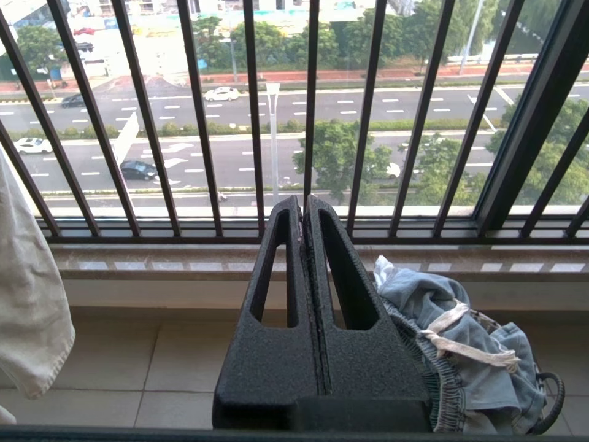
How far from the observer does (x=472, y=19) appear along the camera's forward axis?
810 millimetres

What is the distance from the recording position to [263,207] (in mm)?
1110

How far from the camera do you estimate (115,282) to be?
4.009ft

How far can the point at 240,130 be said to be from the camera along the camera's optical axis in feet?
3.205

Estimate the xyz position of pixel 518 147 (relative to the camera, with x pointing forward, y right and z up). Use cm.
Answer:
(102.5, 55.1, 18.2)

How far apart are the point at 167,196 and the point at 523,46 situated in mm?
898

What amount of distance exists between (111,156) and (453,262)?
999 mm

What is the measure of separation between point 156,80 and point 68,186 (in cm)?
45.8

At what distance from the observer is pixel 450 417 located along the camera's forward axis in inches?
30.33

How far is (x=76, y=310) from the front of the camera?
4.343 feet

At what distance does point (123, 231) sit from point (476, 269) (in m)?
1.053

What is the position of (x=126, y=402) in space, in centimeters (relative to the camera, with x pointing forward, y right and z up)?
(116.6, -51.0, -55.0)

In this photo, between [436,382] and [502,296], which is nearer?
[436,382]

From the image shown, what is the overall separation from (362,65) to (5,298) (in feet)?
2.687

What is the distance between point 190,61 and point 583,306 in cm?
138.8

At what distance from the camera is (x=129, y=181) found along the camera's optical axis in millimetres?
1093

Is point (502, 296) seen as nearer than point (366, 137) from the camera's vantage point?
No

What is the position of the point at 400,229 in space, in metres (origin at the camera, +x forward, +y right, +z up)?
(1.208, 0.312, -0.027)

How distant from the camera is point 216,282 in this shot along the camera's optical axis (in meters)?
1.225

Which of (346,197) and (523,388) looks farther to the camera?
(346,197)

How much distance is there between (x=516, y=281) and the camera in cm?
121.0
